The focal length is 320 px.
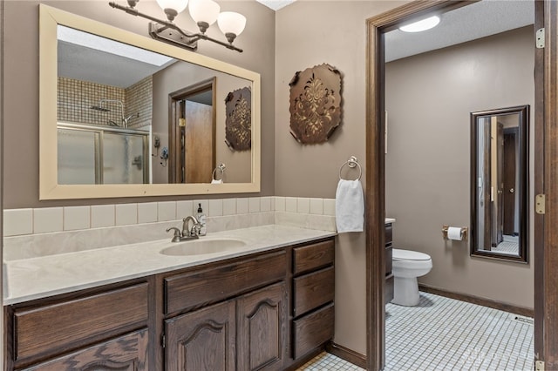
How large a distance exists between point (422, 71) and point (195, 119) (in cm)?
246

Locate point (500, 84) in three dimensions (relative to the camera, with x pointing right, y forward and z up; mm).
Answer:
(1963, 2799, 899)

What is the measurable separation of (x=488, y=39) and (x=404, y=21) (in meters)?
1.60

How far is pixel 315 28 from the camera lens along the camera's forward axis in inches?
87.4

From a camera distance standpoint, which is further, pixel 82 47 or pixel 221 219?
pixel 221 219

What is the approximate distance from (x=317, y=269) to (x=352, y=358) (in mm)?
607

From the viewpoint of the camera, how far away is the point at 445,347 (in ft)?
7.06

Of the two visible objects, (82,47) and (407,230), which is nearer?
(82,47)

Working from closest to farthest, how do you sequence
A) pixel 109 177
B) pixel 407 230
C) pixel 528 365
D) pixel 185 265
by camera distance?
pixel 185 265 → pixel 109 177 → pixel 528 365 → pixel 407 230

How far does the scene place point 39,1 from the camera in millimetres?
1417

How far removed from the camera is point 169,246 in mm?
1683

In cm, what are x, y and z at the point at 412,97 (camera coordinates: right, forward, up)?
(141, 333, 92)

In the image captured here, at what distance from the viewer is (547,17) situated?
139 cm

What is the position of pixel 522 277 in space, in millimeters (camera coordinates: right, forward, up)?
(2093, 2717, -790)

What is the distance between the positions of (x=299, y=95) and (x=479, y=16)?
162 centimetres

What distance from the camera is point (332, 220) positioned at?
6.97 feet

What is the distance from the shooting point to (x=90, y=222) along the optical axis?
1561 millimetres

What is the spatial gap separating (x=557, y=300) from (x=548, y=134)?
2.39ft

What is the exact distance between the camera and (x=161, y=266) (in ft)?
4.15

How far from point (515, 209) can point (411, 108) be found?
1351 mm

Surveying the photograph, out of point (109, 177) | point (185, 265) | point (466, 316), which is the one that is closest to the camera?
point (185, 265)

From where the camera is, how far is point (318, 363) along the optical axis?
6.56 feet

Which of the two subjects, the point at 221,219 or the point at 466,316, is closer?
the point at 221,219
